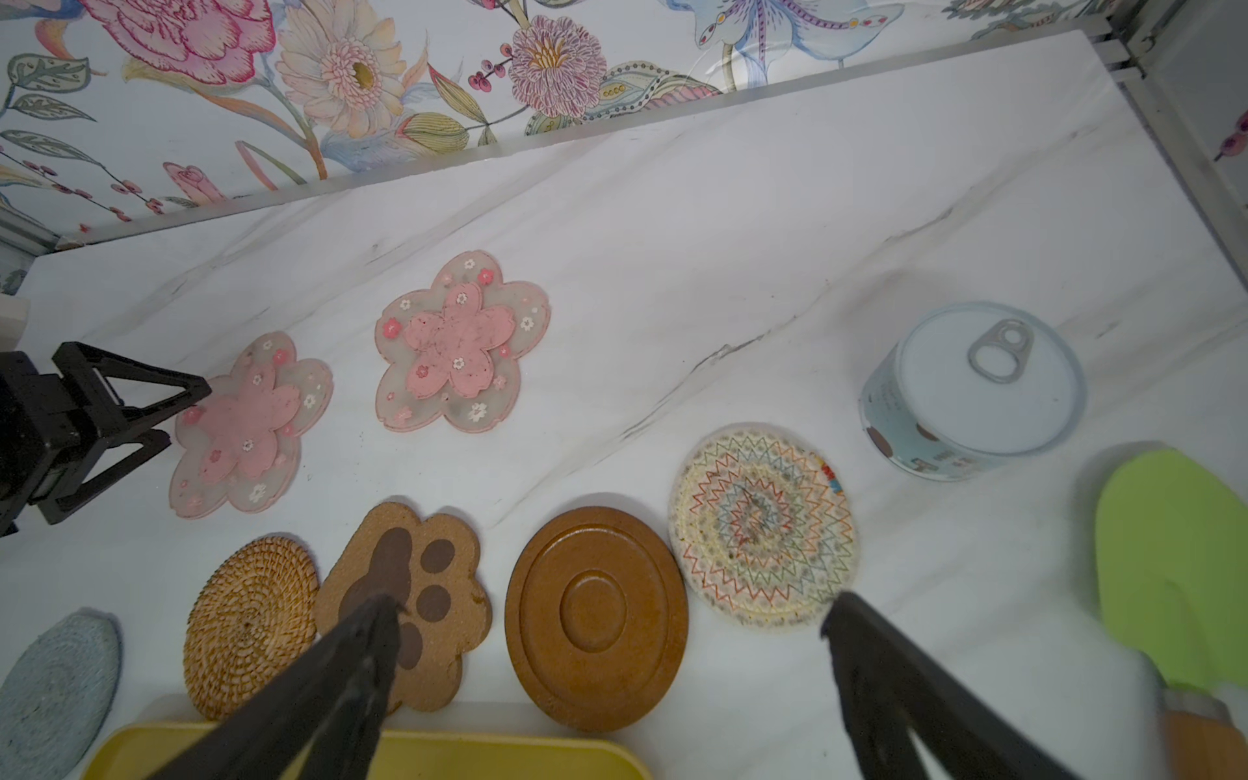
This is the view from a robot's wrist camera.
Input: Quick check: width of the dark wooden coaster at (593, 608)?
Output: 10.8 cm
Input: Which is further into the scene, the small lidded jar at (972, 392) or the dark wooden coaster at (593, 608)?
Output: the dark wooden coaster
